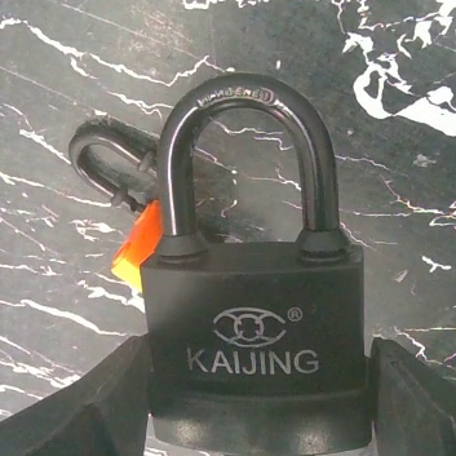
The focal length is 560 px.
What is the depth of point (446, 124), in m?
0.211
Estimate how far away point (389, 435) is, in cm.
13.5
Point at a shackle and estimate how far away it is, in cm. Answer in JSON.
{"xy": [238, 91], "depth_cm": 11.2}
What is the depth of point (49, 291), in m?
0.328
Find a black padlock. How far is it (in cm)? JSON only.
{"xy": [252, 304], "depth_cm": 12.7}
